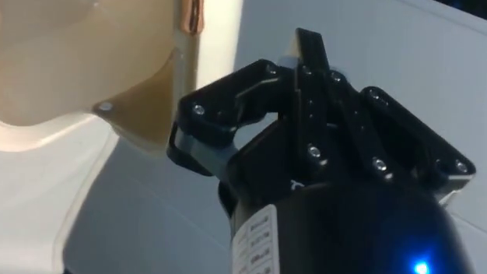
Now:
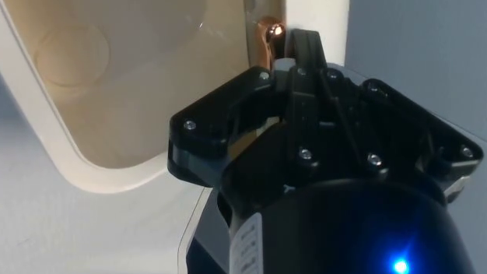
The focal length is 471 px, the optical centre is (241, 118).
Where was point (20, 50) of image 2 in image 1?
out of view
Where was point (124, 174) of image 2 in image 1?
[26, 133]
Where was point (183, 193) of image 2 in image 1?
[65, 182]
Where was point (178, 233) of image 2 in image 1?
[55, 226]
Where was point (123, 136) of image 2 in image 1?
[20, 103]
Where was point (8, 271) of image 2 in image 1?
out of view
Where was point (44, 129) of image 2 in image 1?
out of view
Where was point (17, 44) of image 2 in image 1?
out of view
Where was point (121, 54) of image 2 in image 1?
[18, 27]
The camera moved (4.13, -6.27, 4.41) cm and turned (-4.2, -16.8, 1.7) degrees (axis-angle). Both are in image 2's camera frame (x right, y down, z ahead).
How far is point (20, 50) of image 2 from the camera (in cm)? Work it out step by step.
Match in image 1: out of view, so can't triangulate
Estimated depth ≈ 31.3 cm
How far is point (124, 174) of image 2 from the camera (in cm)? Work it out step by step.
Match in image 1: (26, 133)
Lens distortion: small
Corrected for the turn = (26, 133) rotated by (4.2, 16.8, -1.7) degrees = (177, 102)
Parallax in y = 102 - 174 = -72 px
Pixels from centre = 102 - 118 = -16 px
Depth = (focal length × move down - pixels from centre × move ahead) / parallax = (471 × (-6.27) - (-16) × 4.41) / (-72) = (-2953.17 - (-70.56)) / (-72) = -2882.61 / (-72) = 40.0 cm
